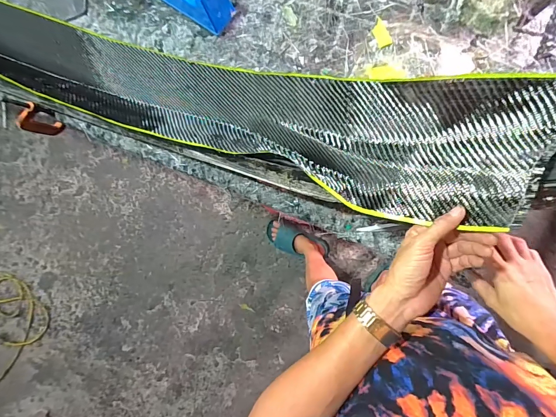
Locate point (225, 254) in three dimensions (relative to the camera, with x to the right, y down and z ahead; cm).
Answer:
(-21.8, 19.8, 146.5)

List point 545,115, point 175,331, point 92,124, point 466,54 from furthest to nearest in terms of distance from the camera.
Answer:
1. point 175,331
2. point 92,124
3. point 466,54
4. point 545,115

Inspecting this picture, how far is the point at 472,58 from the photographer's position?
1.420 feet

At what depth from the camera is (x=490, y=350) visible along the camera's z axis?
0.381m

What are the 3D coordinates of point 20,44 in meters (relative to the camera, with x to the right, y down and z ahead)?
(-0.461, -0.296, 0.653)

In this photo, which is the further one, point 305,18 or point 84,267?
point 84,267

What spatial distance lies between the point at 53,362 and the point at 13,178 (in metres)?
0.897

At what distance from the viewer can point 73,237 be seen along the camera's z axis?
159.0cm

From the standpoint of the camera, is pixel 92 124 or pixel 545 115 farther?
pixel 92 124

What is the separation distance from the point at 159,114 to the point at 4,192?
1.447 meters

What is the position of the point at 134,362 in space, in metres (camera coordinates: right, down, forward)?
(-0.643, 0.698, 1.594)

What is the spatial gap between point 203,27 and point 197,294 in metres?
1.169

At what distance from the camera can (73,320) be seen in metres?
1.648

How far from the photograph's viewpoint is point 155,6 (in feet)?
2.127

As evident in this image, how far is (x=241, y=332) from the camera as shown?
1478mm

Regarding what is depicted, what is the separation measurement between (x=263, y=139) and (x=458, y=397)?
0.422 metres

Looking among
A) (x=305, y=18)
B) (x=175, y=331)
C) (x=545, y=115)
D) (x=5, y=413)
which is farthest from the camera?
(x=5, y=413)

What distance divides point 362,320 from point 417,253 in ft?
0.312

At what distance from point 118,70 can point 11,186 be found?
144.0cm

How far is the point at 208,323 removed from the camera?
1491 mm

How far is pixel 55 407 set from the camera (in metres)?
1.797

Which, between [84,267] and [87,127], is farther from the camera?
[84,267]

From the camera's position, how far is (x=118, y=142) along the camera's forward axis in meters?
0.667
